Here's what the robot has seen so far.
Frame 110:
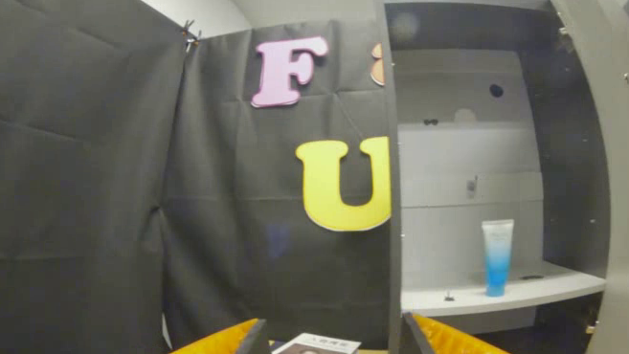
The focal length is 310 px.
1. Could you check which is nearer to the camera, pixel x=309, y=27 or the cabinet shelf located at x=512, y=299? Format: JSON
{"value": "cabinet shelf located at x=512, y=299"}
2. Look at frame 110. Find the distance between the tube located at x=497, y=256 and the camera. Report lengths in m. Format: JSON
{"value_m": 0.412}
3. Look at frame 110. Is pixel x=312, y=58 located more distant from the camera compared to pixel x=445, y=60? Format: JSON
{"value": true}
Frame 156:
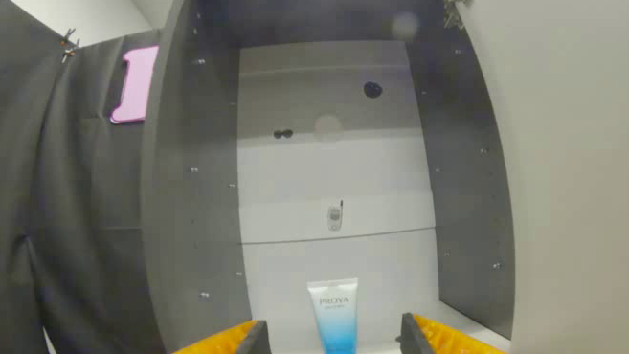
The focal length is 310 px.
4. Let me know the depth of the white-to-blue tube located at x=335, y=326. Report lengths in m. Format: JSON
{"value_m": 0.296}
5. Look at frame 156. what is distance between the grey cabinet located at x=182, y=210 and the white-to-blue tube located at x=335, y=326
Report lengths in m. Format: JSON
{"value_m": 0.225}
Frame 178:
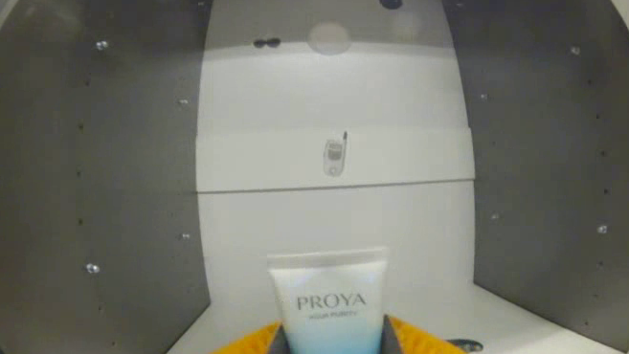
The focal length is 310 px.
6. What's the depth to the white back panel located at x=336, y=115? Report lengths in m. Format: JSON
{"value_m": 0.388}
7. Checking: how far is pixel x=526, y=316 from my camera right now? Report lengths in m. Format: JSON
{"value_m": 0.239}
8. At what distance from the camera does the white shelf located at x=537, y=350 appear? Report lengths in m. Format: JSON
{"value_m": 0.169}
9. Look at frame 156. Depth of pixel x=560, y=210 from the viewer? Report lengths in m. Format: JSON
{"value_m": 0.208}
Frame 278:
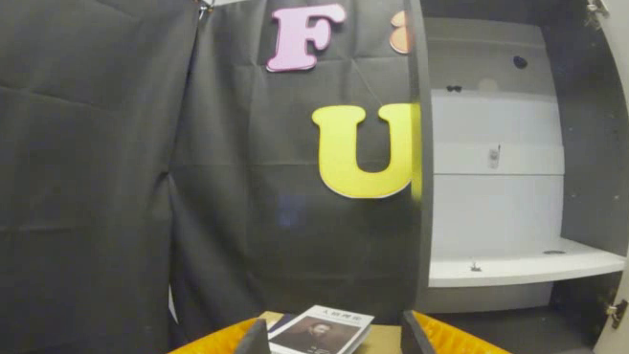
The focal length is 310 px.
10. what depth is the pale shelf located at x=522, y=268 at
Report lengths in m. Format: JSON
{"value_m": 0.368}
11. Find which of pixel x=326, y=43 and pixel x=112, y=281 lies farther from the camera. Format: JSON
{"value": "pixel x=326, y=43"}
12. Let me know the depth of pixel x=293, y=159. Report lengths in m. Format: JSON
{"value_m": 1.031}
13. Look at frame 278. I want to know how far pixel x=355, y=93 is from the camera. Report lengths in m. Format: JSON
{"value_m": 1.011}
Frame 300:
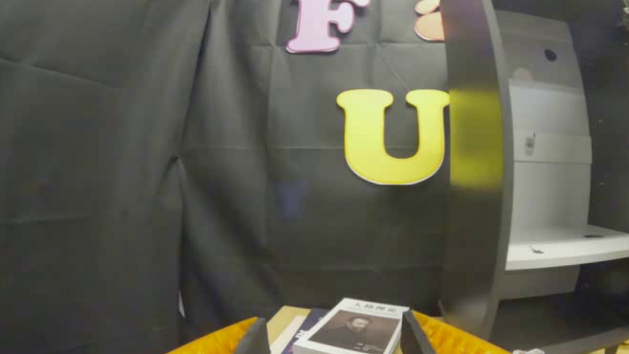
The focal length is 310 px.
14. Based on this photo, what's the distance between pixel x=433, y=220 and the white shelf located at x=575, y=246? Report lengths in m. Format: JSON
{"value_m": 0.522}
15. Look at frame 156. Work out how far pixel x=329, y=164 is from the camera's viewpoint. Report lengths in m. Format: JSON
{"value_m": 0.594}
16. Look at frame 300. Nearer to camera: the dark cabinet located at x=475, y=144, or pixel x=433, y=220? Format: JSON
{"value": "dark cabinet located at x=475, y=144"}
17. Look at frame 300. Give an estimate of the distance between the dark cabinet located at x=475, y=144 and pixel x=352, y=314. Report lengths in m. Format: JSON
{"value_m": 0.483}
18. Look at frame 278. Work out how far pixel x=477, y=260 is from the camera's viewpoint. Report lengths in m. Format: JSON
{"value_m": 0.464}
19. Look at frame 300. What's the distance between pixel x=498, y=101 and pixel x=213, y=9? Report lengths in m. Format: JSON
{"value_m": 1.224}
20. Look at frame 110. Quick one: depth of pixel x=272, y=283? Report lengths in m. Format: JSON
{"value_m": 0.990}
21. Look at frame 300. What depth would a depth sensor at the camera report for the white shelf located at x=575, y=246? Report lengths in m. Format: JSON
{"value_m": 0.365}
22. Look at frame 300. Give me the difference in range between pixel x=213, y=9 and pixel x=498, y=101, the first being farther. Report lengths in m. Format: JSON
{"value_m": 0.733}
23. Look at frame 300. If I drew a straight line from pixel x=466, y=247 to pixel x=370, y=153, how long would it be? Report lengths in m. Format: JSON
{"value_m": 0.507}
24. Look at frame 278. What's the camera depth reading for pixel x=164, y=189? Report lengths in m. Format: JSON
{"value_m": 1.066}
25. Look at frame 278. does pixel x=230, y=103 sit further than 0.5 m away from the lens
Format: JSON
{"value": true}
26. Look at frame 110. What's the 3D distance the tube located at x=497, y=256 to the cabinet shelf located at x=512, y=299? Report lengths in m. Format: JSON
{"value_m": 0.085}
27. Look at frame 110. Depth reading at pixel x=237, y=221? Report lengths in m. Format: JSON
{"value_m": 1.057}
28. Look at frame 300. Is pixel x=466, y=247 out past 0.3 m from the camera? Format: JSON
{"value": true}
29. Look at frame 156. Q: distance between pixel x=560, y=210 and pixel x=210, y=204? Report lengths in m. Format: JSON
{"value_m": 0.428}
